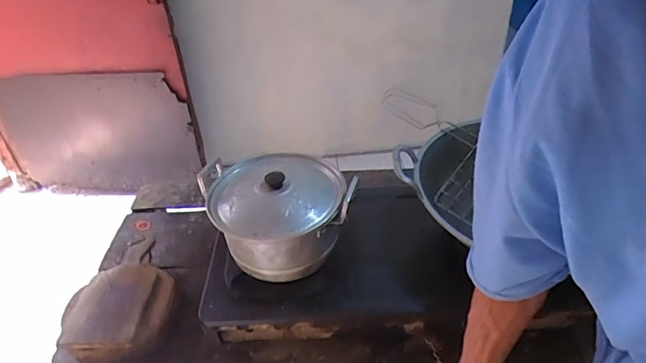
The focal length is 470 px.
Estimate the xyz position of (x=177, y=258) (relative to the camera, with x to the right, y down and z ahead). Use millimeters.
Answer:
(-320, 168, 1021)

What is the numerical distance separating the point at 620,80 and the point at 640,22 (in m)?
0.03

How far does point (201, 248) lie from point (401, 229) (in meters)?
0.46

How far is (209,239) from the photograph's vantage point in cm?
108.7

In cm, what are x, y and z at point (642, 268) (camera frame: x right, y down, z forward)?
(18.5, 5.0, 27.0)

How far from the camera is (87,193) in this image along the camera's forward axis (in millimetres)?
2179

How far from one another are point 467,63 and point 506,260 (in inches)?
60.86

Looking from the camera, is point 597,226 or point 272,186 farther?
point 272,186

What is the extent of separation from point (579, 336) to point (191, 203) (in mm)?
892

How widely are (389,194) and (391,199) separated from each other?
0.02 metres

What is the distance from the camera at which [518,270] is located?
36.9 cm

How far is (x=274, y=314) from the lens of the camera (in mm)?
764

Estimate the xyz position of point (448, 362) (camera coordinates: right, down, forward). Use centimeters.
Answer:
(21.3, 30.8, 79.0)

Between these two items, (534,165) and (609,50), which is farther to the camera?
(534,165)

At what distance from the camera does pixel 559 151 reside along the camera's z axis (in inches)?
10.06

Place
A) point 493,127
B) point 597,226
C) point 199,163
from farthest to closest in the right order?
point 199,163 → point 493,127 → point 597,226

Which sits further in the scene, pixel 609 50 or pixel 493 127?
pixel 493 127

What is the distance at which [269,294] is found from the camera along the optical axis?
0.78 meters

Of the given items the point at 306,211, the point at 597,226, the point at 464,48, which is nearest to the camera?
the point at 597,226

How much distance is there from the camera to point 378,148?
6.996 ft

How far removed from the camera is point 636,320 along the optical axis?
29.9 centimetres

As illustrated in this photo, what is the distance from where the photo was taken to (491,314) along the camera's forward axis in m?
0.48

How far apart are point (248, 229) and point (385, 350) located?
33.2cm
